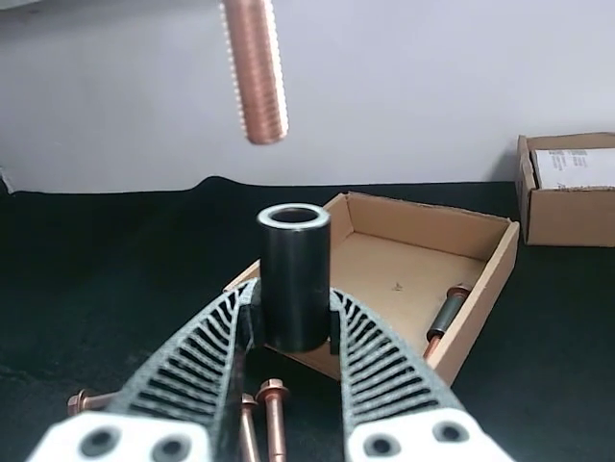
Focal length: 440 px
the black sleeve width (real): 19 millimeters
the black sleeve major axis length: 42 millimeters
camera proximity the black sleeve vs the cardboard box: the black sleeve
